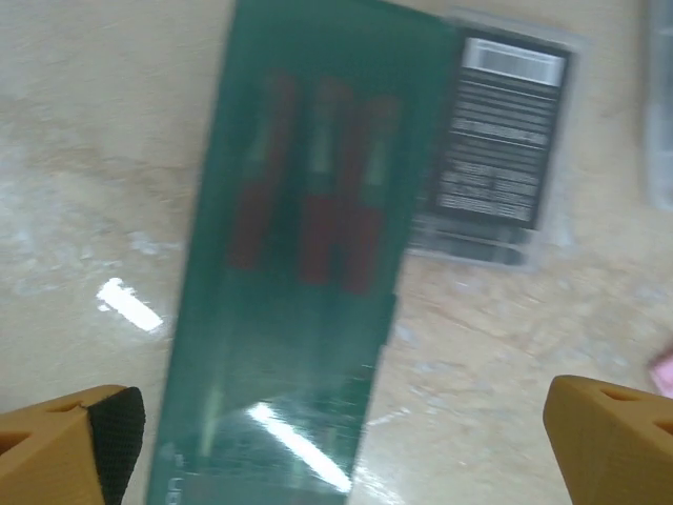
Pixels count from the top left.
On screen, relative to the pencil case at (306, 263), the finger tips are lower.
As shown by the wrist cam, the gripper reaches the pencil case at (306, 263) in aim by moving up.
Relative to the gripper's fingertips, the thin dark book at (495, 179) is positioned 60 mm to the right, 27 mm up and 89 mm forward.
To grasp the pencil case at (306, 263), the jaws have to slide left.
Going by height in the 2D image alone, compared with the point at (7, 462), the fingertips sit higher.
